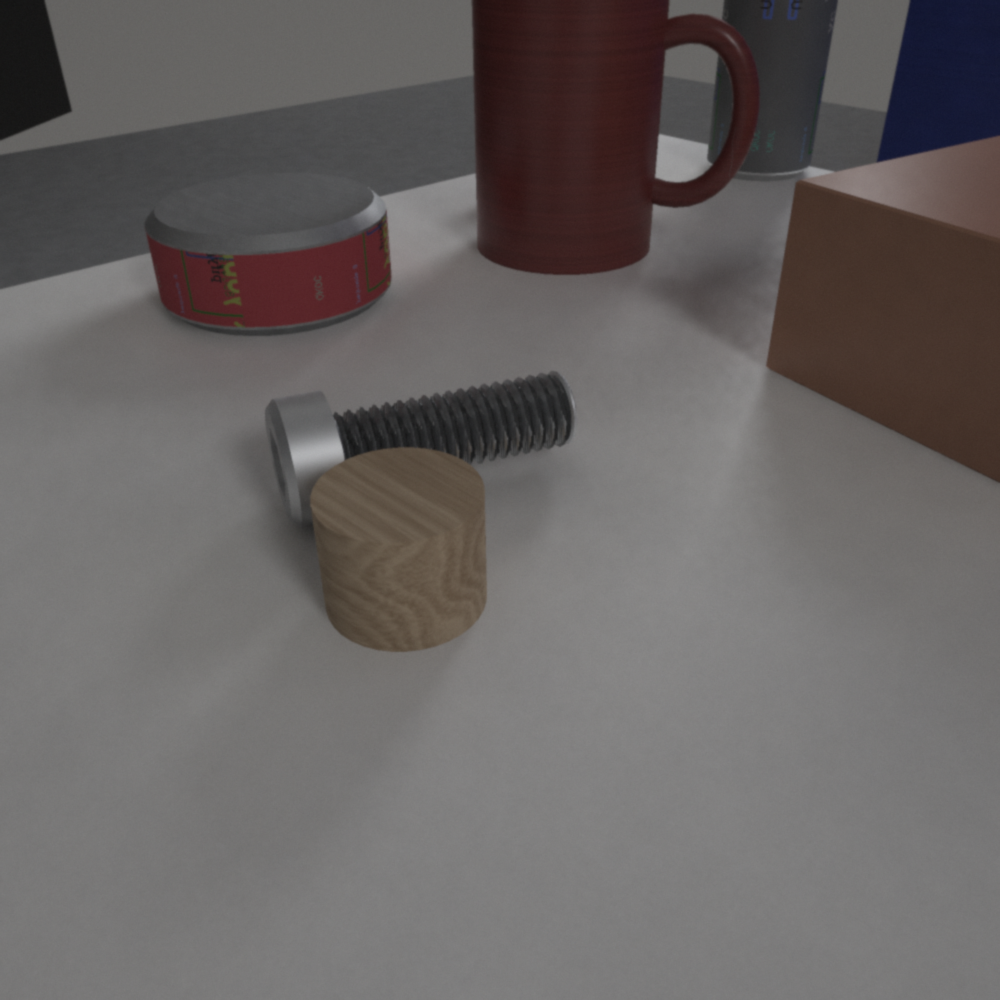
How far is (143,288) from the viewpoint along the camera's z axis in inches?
14.29

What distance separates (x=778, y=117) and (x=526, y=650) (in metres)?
0.367

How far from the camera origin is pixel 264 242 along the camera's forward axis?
1.000 feet

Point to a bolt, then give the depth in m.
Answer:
(415,425), 0.225 m

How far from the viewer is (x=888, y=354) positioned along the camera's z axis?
0.258 metres

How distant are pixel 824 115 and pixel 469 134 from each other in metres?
1.781

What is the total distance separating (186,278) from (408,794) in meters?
0.216

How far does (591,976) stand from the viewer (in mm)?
135

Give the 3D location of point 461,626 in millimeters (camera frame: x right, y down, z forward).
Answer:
(-8, 26, 195)

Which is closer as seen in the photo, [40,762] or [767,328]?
[40,762]

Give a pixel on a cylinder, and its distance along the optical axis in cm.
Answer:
[401, 547], 17.8 cm

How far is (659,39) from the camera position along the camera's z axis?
34.0 centimetres

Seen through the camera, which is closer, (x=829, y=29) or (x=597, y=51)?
(x=597, y=51)

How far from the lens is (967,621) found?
0.198 metres

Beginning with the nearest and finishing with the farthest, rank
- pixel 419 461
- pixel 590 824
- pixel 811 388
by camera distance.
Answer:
pixel 590 824 → pixel 419 461 → pixel 811 388

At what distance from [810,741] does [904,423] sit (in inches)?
4.87

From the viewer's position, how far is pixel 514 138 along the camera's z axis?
1.143 ft

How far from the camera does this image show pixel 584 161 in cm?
34.7

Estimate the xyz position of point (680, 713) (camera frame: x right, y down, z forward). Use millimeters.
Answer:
(34, 40, 177)
